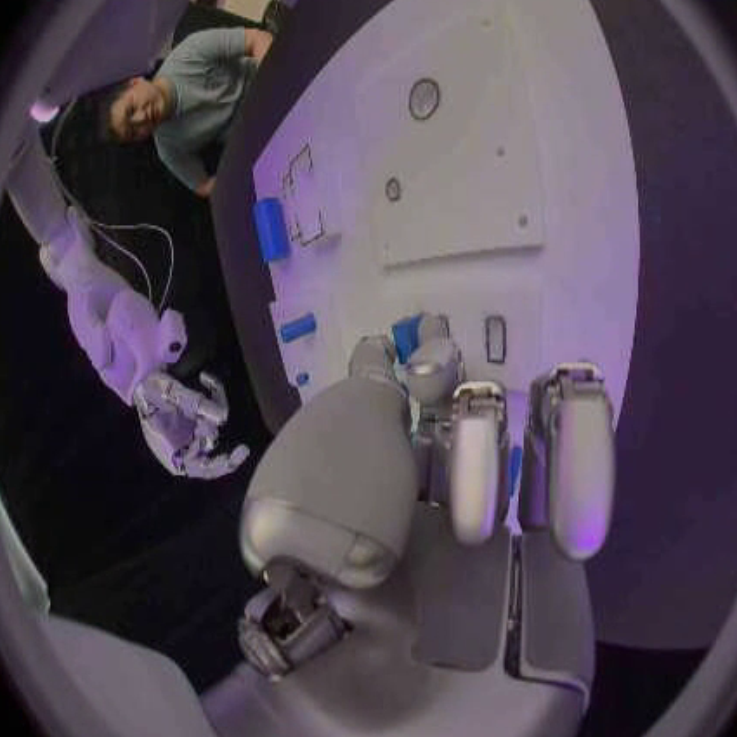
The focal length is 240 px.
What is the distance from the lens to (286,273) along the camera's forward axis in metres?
0.269

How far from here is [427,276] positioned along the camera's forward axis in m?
0.148

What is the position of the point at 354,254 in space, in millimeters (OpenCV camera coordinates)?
(-12, -76, 188)

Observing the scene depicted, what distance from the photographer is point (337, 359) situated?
246mm

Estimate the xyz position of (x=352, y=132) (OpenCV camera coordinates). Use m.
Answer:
(-0.015, -0.144, 0.147)

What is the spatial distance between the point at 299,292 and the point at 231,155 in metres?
0.278

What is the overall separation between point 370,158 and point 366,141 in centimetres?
1.2

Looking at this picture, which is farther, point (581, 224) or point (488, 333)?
point (488, 333)

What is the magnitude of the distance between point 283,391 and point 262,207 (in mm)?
266

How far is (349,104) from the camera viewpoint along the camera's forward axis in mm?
140

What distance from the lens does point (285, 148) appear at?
0.206 meters

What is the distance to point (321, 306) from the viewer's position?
9.37 inches

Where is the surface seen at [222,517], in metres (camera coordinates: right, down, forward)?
(-0.677, 0.547, 0.901)

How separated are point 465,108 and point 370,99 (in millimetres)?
73

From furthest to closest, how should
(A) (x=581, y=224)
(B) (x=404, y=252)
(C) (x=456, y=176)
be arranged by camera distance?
(B) (x=404, y=252), (C) (x=456, y=176), (A) (x=581, y=224)

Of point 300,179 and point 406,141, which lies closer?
point 406,141

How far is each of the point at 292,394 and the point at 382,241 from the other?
297 millimetres

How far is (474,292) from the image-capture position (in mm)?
128

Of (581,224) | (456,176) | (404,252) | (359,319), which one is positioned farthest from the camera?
(359,319)

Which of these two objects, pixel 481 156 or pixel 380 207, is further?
pixel 380 207

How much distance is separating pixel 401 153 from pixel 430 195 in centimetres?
3.2

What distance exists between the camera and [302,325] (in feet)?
0.767

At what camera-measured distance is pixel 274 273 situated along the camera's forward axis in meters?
0.292
